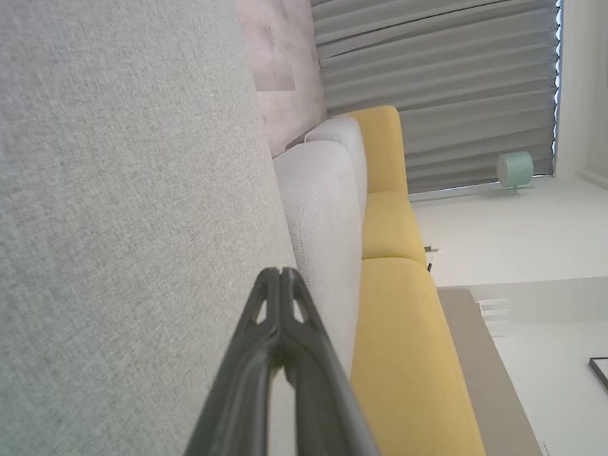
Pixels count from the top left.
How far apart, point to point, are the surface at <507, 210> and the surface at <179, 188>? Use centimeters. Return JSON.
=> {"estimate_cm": 314}
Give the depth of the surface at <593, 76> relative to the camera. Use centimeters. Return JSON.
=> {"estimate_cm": 311}
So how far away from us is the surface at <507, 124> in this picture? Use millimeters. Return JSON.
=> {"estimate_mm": 3352}
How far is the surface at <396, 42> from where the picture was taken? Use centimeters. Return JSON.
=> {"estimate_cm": 325}
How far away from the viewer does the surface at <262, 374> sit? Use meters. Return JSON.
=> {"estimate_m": 0.07}
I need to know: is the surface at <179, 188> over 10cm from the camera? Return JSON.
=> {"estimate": true}
